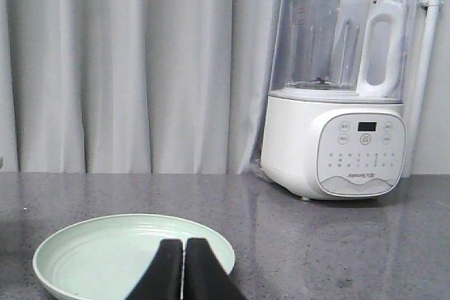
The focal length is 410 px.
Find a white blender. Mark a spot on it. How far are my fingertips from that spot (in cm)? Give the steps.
Where the fingertips would meet: at (186, 268), depth ≈ 12.0 cm
White blender: at (335, 135), depth ≈ 62.8 cm
Ahead = object depth − fingertip depth = 62.8 − 12.0 = 50.8 cm
Right of the fingertips ≈ 22.7 cm
Down from the fingertips ≈ -7.7 cm
Distance = √(ahead² + right² + down²) = √(50.8² + 22.7² + (-7.7)²) = 56.2 cm
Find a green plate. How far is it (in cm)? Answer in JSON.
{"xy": [90, 264], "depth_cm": 43.2}
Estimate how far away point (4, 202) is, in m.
0.625
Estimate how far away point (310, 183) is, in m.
0.657
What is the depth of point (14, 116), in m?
0.771
